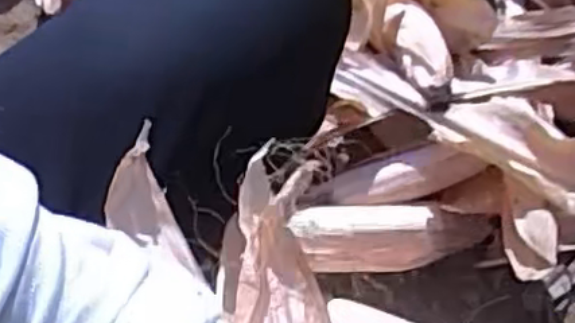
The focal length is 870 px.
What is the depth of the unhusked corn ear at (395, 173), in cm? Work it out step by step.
Edge pixels: (305, 204), (464, 152)
Real span ≈ 16.4 cm
Span in the image = √((464 − 305)² + (204 − 152)²) = 167 px
Distance = focal length × real span ÷ span in the image = 870 × 16.4 ÷ 167 = 85.4 cm
